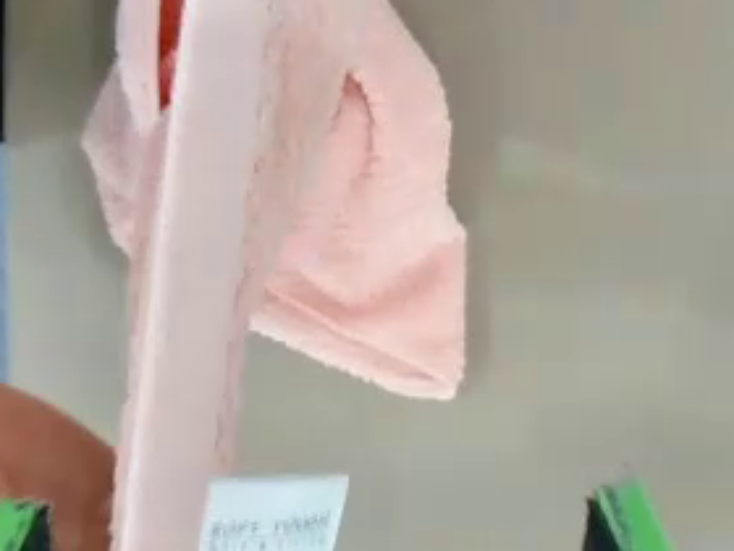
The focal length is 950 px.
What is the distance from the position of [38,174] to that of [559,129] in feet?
1.163

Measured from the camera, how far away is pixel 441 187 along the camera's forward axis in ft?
1.786

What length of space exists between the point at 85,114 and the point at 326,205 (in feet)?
0.629

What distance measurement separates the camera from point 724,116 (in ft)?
1.723

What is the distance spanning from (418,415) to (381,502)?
0.222 ft

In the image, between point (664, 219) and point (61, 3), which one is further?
point (61, 3)

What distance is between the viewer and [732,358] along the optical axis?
0.552 m

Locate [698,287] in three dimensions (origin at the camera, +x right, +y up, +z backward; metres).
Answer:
(0.200, -0.008, -0.549)

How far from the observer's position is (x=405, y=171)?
53.7cm

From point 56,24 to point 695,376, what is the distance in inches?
18.79

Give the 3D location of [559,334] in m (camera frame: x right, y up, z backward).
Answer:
(0.118, -0.036, -0.573)

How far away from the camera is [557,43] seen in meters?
0.539

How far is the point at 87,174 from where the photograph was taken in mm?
626

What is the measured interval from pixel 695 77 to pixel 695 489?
0.256m

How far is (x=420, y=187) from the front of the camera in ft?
1.787

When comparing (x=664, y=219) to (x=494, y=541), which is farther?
(x=494, y=541)

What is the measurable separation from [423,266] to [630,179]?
0.134m

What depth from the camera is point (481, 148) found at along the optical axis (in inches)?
22.15

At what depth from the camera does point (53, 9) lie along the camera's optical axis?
23.90 inches

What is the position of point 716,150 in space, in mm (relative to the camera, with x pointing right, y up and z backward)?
(206, 72, -530)
